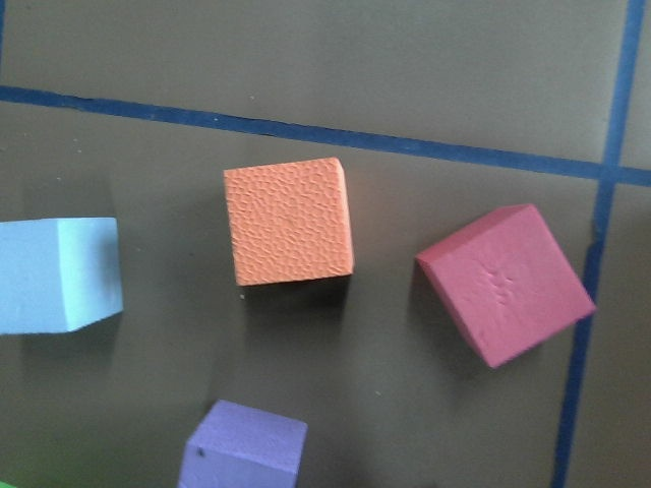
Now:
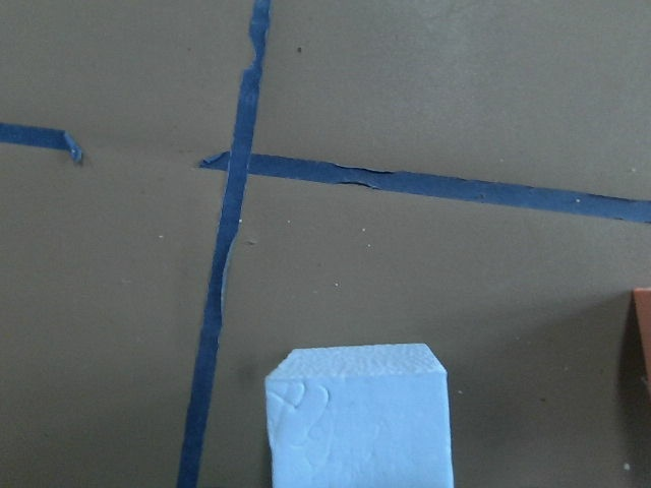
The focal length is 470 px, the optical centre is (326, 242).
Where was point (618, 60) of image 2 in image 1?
[333, 35]
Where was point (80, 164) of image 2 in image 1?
out of view
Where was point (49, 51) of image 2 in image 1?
out of view
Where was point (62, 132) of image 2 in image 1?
out of view
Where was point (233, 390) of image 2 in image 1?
hidden
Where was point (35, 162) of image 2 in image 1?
out of view
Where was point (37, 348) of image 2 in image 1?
out of view
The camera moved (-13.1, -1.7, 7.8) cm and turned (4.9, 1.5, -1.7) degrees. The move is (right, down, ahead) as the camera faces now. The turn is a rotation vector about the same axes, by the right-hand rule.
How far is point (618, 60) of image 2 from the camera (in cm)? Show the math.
Same point in image 1: (333, 35)
Lens distortion: small
Corrected for the turn = (333, 35) rotated by (-4.9, -1.5, 1.7) degrees = (326, 81)
Parallax in x = 326 - 618 = -292 px
Pixels from centre = 326 - 326 = 0 px
Depth = (focal length × move right - pixels from centre × move ahead) / parallax = (470 × (-13.1) - 0 × 7.8) / (-292) = (-6157 - 0) / (-292) = -6157 / (-292) = 21.1 cm
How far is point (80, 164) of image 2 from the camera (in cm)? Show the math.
Same point in image 1: out of view, so can't triangulate
Estimated depth ≈ 23.0 cm
